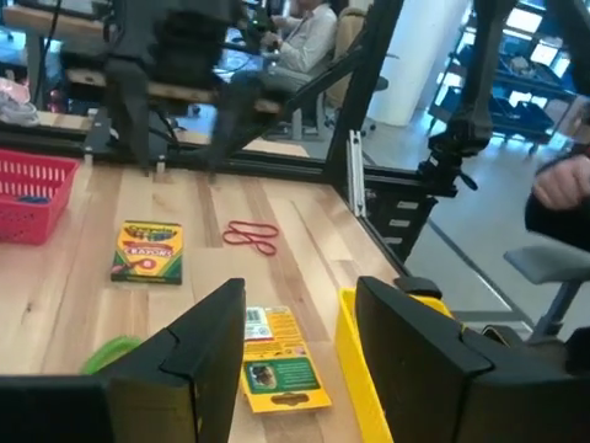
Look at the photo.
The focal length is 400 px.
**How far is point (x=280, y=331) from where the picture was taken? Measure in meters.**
Close to 0.378m.

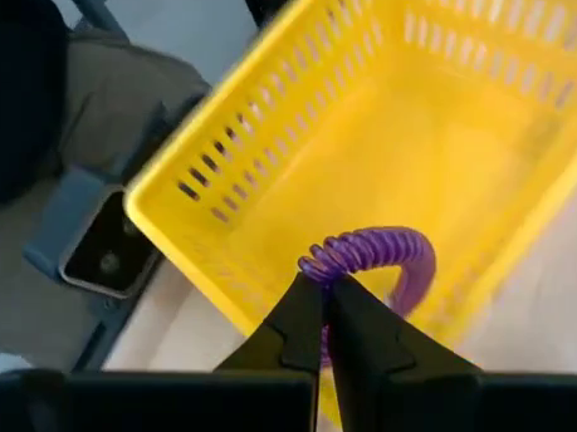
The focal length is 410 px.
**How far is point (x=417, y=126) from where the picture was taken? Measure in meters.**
Close to 0.185m.

